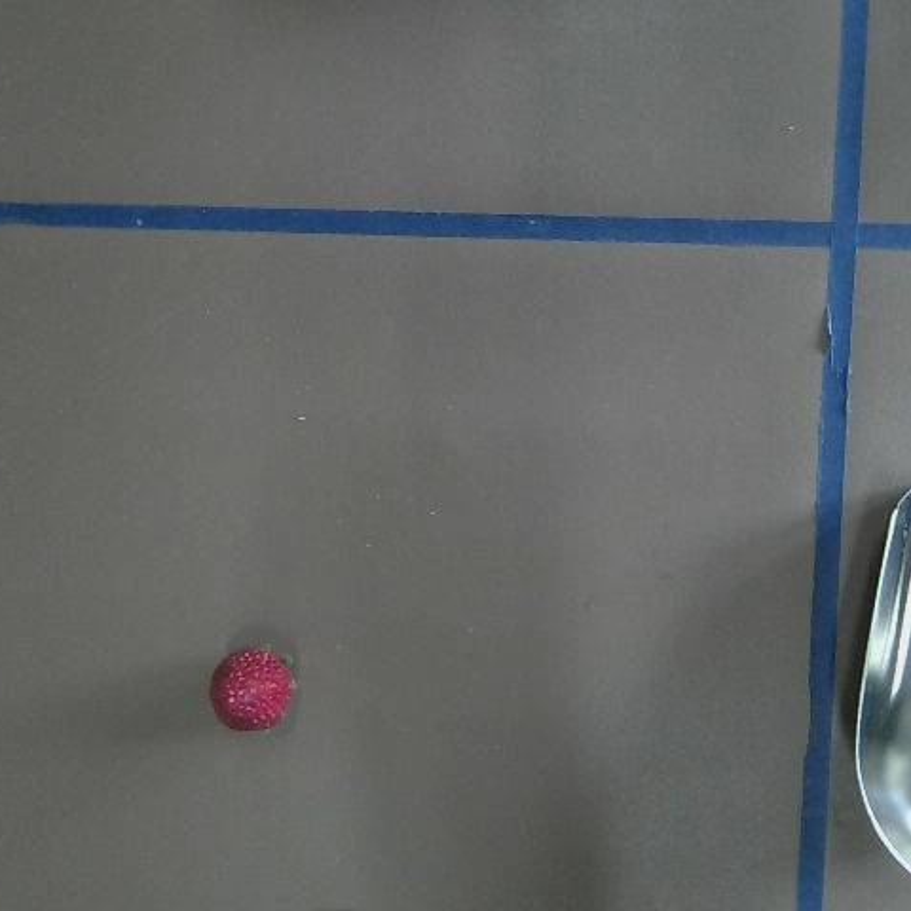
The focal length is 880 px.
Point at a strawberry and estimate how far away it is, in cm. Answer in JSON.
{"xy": [251, 682], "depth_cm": 33.6}
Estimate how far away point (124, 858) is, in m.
0.36
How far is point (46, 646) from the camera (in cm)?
36.8
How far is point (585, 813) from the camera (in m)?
0.35
